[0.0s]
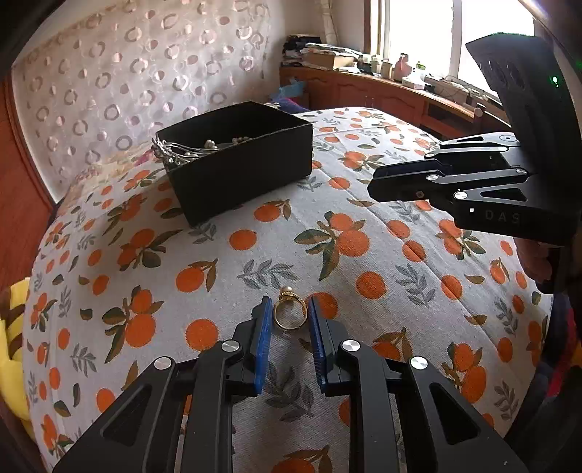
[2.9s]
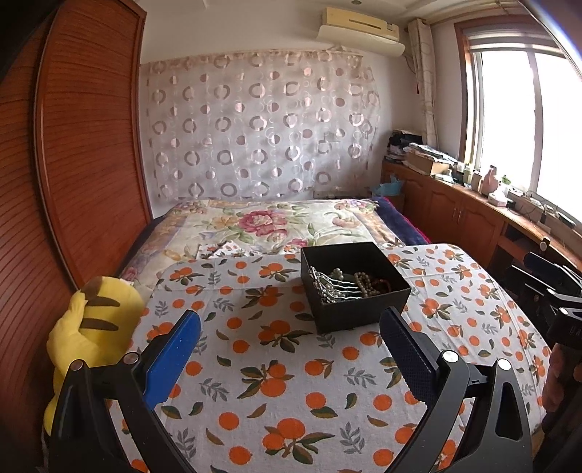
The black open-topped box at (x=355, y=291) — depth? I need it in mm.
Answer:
305 mm
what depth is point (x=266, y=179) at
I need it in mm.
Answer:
2080 mm
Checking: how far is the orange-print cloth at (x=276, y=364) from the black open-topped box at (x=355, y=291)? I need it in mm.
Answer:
148 mm
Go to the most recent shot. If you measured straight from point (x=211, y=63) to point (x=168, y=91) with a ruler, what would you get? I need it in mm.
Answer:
471 mm
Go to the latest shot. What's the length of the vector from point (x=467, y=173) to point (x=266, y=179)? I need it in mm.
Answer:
1845 mm
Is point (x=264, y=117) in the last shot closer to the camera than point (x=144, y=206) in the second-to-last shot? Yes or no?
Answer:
no
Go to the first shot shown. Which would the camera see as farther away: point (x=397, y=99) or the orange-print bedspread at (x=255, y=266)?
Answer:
point (x=397, y=99)
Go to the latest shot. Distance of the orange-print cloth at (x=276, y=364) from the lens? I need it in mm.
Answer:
234 mm
